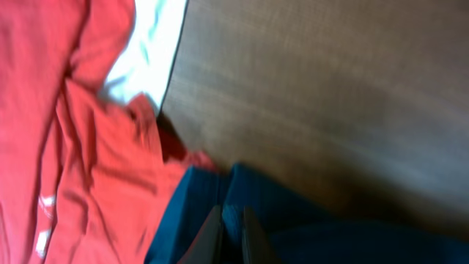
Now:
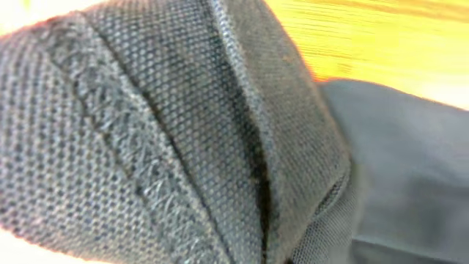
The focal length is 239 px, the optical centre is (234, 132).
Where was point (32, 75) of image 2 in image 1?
out of view
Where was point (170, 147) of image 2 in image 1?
out of view
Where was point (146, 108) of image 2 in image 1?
out of view
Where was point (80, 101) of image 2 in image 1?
out of view
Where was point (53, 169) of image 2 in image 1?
out of view
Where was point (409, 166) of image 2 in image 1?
out of view
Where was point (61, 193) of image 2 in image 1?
out of view
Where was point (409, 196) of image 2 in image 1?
out of view
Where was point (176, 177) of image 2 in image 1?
out of view
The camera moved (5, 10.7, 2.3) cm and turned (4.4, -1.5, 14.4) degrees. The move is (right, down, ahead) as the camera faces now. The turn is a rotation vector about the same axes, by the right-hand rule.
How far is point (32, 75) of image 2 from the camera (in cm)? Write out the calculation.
Match in image 1: out of view, so can't triangulate
Estimated depth ≈ 4.8 cm
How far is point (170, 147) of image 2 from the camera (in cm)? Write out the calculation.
Match in image 1: out of view, so can't triangulate
Estimated depth ≈ 5.4 cm
